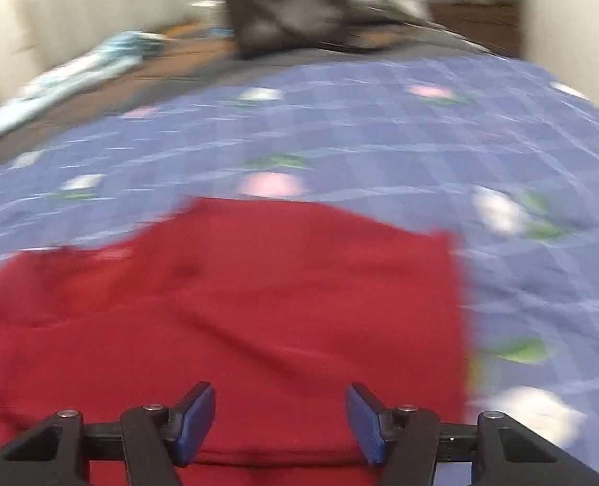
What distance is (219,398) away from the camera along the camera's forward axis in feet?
0.698

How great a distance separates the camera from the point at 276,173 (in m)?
0.377

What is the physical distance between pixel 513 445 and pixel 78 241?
1.318 ft

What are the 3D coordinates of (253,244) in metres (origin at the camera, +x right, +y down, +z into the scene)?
(-0.036, 0.001, 0.302)

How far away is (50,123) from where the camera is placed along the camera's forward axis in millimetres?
890

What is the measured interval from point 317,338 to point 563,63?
173.1 cm

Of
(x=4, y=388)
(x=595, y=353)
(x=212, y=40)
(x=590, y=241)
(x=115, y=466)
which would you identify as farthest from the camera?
(x=212, y=40)

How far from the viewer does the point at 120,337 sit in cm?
26.2

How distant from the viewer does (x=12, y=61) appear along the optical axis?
1.496 metres

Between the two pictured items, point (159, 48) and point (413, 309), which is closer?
point (413, 309)

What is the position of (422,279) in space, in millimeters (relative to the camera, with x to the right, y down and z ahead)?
(81, 22, 248)

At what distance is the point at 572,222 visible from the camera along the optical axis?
11.11 inches

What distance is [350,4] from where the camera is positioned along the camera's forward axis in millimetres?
769

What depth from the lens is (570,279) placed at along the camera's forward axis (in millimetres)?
246

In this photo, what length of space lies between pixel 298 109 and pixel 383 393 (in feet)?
1.254

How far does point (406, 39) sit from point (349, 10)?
143 millimetres

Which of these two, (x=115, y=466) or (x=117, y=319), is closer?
(x=115, y=466)

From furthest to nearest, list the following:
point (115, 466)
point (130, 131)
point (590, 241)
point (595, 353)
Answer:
point (130, 131)
point (590, 241)
point (595, 353)
point (115, 466)

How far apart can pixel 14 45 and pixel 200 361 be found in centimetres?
217.2

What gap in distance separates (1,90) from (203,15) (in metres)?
1.312

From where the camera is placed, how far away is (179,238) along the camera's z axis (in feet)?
1.063

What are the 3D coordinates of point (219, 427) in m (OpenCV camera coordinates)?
(-0.045, 0.103, 0.198)
